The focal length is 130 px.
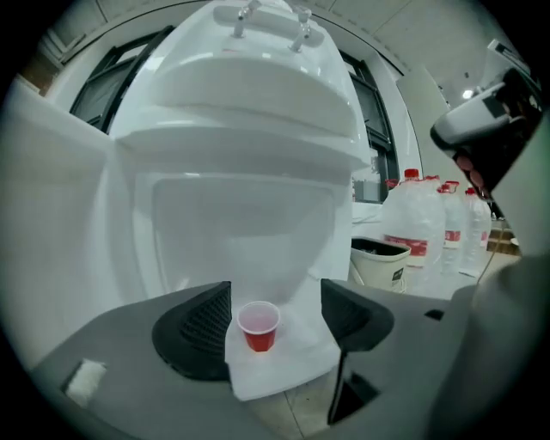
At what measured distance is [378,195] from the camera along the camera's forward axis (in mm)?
1156

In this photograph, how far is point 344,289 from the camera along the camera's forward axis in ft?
0.216

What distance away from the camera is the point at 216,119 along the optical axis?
0.267ft

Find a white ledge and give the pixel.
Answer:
(288, 365)

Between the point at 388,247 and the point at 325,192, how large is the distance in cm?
41.2

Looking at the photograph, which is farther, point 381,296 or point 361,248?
point 361,248

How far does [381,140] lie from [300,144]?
152.6 centimetres

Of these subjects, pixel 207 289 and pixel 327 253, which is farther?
pixel 327 253

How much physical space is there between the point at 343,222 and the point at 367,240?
1.373ft

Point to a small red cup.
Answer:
(259, 325)

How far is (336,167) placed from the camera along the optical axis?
0.546 feet

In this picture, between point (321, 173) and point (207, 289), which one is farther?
point (321, 173)

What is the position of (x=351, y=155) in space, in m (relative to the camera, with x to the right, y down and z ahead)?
(0.088, -0.074, 0.131)

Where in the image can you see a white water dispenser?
[250, 129]

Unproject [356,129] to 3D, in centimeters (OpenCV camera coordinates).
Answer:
(10.2, -11.5, 13.2)

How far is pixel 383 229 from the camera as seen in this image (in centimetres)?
46.5

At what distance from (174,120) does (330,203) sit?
8.11 inches

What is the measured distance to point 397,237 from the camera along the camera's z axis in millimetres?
371

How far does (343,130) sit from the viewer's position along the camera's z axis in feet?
0.393

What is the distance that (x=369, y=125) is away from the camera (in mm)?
962
